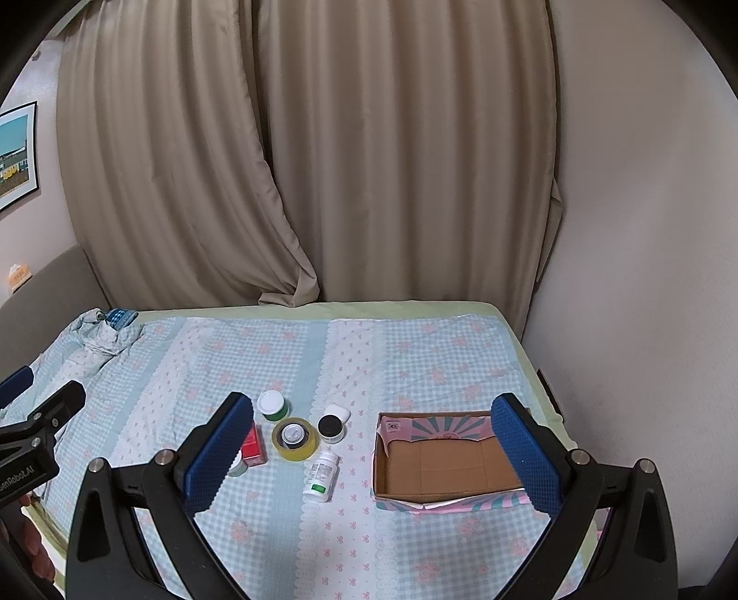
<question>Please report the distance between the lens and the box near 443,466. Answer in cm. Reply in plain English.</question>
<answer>The camera is separated from the box near 443,466 by 51.3 cm.</answer>
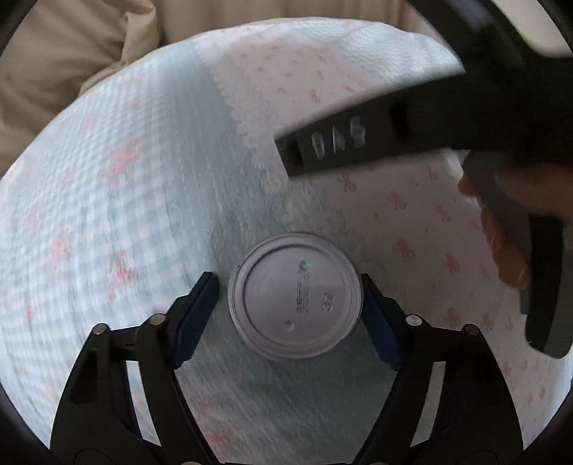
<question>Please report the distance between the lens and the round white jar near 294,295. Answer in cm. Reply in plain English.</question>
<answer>The camera is separated from the round white jar near 294,295 by 8.7 cm.</answer>
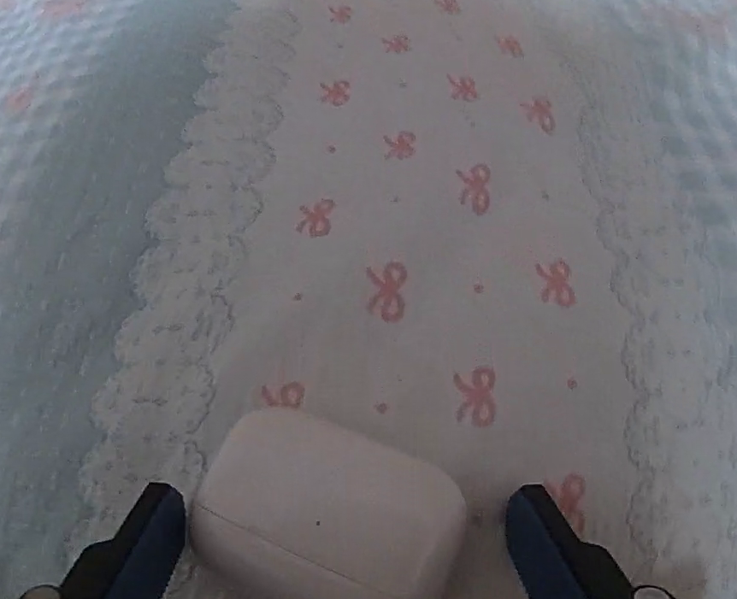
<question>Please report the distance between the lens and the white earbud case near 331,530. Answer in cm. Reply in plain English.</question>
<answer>The camera is separated from the white earbud case near 331,530 by 10.4 cm.</answer>
